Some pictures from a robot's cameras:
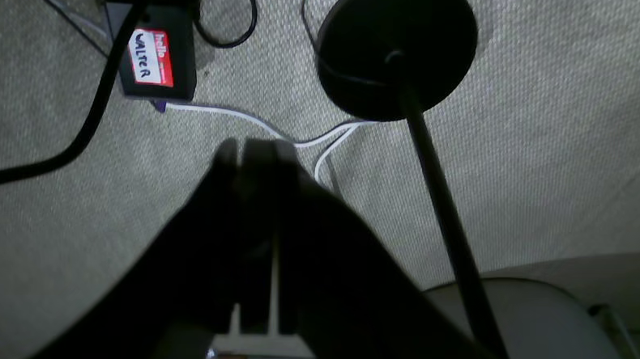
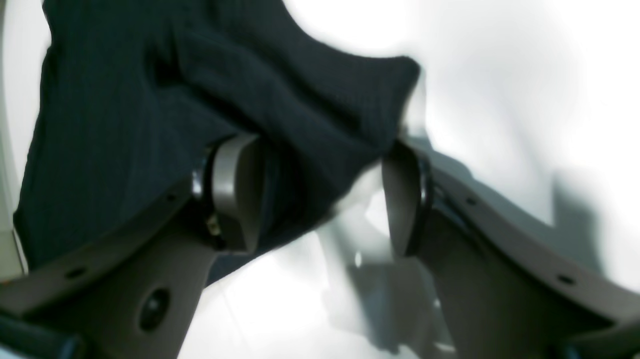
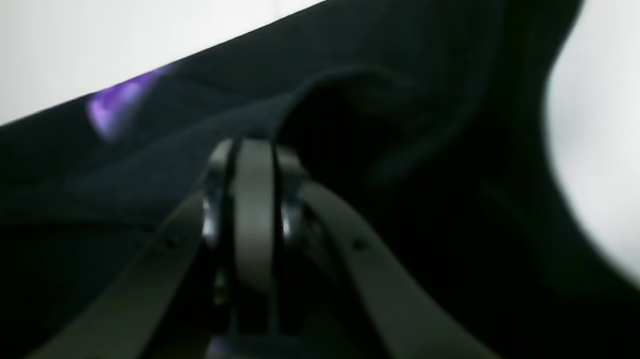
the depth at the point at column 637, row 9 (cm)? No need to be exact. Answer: 19
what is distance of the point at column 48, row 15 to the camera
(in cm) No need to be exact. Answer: 32
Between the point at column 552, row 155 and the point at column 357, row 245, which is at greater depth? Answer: point at column 552, row 155
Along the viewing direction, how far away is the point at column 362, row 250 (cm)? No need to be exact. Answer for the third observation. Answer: 8
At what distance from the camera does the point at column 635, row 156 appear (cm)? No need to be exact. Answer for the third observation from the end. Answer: 84
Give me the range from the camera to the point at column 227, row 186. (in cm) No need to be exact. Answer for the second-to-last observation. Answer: 8
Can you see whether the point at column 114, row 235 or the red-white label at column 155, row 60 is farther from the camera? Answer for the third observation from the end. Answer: point at column 114, row 235
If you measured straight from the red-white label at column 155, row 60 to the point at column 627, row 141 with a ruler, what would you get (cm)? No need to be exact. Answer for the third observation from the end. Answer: 77
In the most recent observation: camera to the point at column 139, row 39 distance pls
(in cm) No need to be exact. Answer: 28
